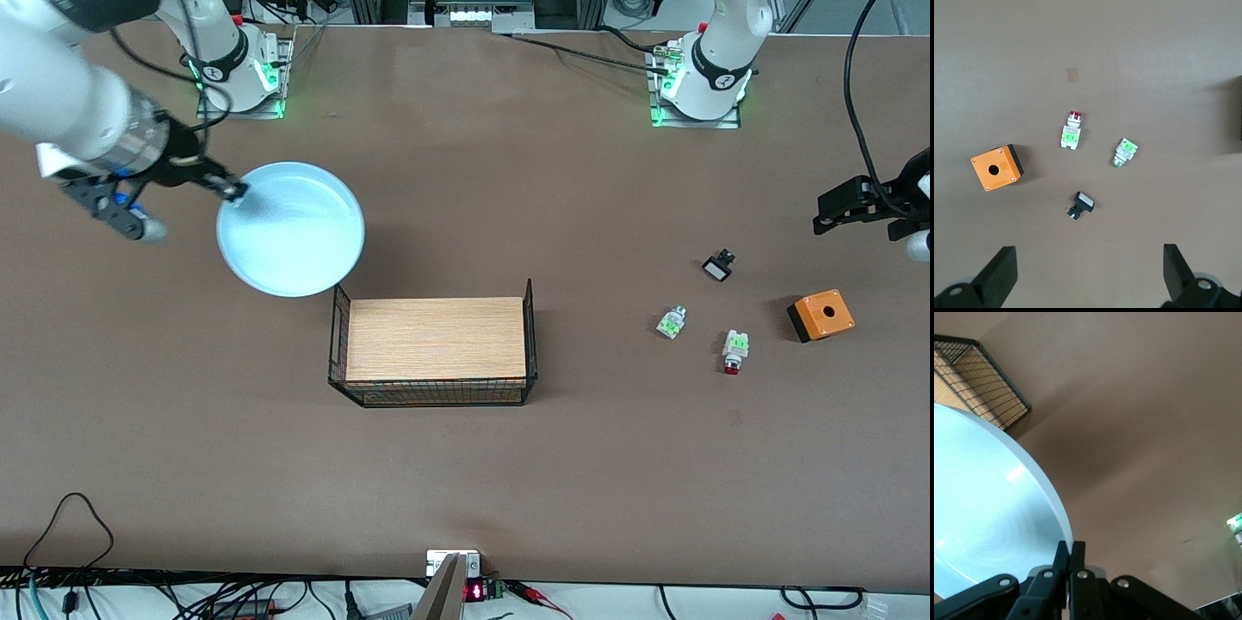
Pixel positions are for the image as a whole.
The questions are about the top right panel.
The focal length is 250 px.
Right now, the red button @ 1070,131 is 0.405 meters from the gripper tips.
